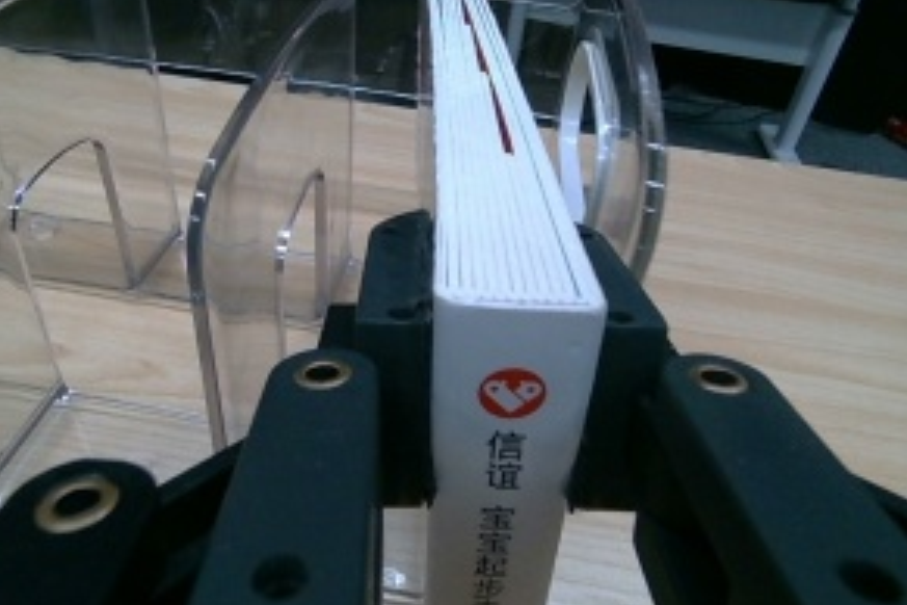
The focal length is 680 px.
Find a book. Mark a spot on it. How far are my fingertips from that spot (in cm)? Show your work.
Where the fingertips would meet: pixel (479, 288), depth ~ 11.2 cm
Book: pixel (515, 291), depth ~ 7.0 cm
Ahead = object depth - fingertip depth = 7.0 - 11.2 = -4.2 cm
Right of the fingertips ~ 0.0 cm
Down from the fingertips ~ -0.2 cm
Straight-line distance = sqrt(ahead**2 + right**2 + down**2) = sqrt((-4.2)**2 + 0.0**2 + (-0.2)**2) = 4.2 cm
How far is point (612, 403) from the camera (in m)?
0.077
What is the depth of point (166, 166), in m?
0.272
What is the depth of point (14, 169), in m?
0.191
